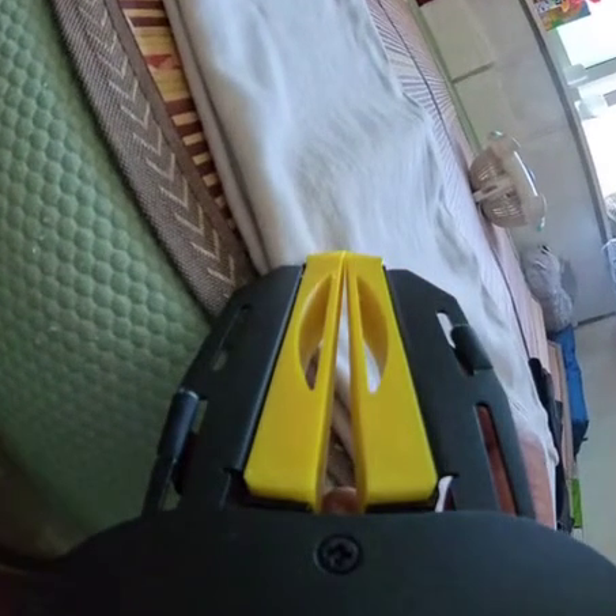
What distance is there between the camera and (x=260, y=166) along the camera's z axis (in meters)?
0.195

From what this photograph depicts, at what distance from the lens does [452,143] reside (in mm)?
903

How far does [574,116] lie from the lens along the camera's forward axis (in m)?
1.643

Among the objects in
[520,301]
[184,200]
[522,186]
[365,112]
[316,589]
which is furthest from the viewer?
[520,301]

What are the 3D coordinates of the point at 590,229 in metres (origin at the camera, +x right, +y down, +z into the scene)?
(1.757, -0.448, 1.928)

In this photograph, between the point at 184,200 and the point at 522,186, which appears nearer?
the point at 184,200

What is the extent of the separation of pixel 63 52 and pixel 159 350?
0.146 m

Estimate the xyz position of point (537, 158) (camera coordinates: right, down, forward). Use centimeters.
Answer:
(133.4, -84.5, 184.5)

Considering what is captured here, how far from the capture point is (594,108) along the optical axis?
1638 millimetres

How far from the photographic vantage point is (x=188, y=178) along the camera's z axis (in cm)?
17.7

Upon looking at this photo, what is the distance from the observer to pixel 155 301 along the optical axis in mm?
164

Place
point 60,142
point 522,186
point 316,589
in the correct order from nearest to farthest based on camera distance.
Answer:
point 316,589, point 60,142, point 522,186

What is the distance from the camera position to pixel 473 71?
5.653 feet

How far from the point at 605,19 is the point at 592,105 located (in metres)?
0.606

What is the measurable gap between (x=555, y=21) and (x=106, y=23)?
2.498m

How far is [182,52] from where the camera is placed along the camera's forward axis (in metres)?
0.178

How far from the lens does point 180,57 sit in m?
0.181

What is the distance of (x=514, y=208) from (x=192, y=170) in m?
1.169

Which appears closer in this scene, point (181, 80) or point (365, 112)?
point (181, 80)

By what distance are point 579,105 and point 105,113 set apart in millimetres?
2493

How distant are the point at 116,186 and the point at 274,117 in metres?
0.108

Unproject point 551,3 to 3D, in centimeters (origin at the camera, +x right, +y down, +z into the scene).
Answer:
(136.9, -170.4, 142.7)

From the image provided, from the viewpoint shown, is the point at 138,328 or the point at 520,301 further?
the point at 520,301
